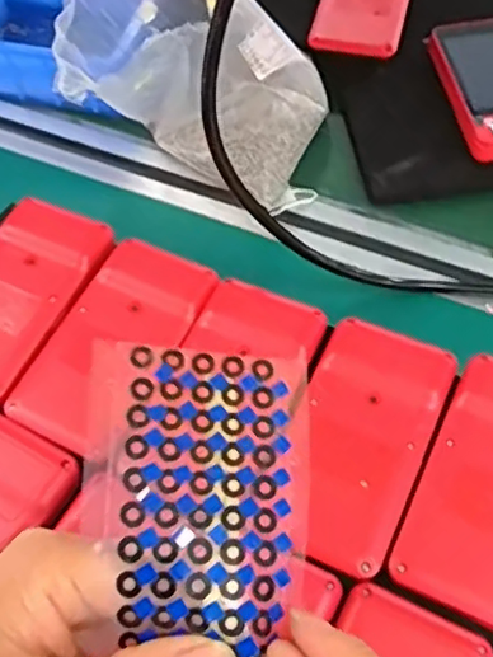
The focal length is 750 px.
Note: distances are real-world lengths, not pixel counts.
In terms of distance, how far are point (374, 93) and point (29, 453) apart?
34.4cm

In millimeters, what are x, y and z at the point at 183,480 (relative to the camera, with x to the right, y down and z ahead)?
(-19, 46, 223)

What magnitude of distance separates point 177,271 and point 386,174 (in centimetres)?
16.9

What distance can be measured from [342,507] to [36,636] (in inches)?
6.29

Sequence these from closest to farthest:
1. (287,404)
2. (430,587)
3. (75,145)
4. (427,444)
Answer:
(287,404) < (430,587) < (427,444) < (75,145)

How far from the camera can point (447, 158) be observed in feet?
1.628

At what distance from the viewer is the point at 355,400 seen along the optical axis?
1.171ft

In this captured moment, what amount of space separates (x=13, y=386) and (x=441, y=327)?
244 mm

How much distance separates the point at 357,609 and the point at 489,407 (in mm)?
113

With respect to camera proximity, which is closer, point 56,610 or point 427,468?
point 56,610

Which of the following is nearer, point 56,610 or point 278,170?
point 56,610

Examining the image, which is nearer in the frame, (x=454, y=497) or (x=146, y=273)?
(x=454, y=497)

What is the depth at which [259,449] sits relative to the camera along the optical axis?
0.234m

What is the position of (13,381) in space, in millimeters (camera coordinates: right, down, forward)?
(-118, 27, 376)

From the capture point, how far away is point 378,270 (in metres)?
0.462

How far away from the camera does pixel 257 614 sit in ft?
0.698

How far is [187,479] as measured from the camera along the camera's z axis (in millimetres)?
224

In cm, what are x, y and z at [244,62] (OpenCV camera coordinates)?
(-0.1, -16.8, 48.6)

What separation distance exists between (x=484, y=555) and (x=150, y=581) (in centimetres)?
16.7

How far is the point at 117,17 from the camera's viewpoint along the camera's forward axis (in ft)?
1.615

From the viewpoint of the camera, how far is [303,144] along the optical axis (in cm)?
50.2

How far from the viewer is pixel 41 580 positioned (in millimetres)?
211

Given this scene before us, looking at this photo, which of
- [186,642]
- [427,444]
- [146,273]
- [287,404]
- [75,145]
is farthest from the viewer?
[75,145]
